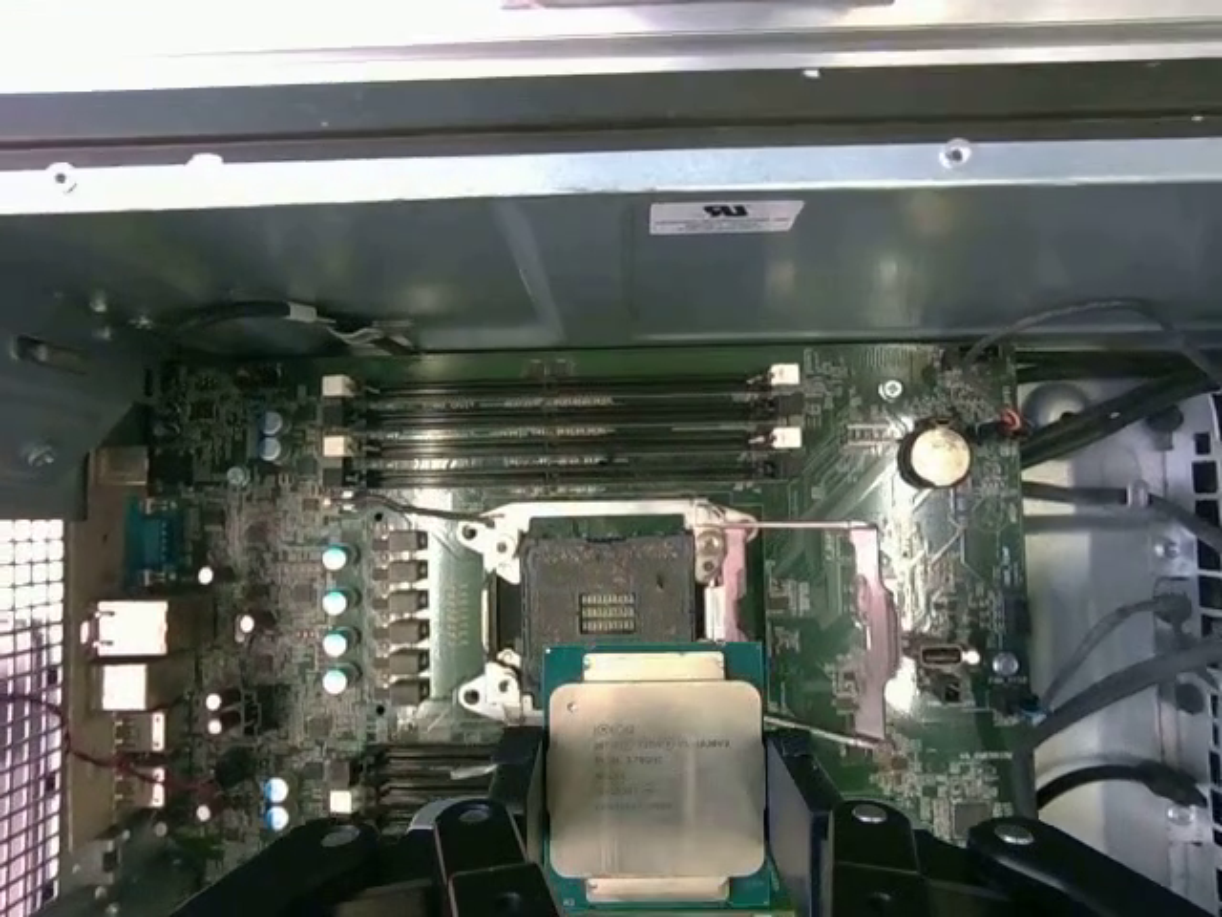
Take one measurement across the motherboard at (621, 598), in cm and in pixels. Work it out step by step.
Physical span ~ 28.3 cm
Opposite edges: (165, 623), (1022, 577)
Apparent span = sqrt((1022 - 165)**2 + (623 - 577)**2) = 858 px
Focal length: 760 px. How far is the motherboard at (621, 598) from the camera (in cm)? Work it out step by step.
Depth = focal length * physical span / apparent span = 760 * 28.3 / 858 = 25.1 cm
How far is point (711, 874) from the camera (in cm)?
15.0
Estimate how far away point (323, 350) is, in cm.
26.1
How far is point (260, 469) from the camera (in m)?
0.265
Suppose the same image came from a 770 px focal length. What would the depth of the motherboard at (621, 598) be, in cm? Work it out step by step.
Depth = focal length * physical span / apparent span = 770 * 28.3 / 858 = 25.4 cm
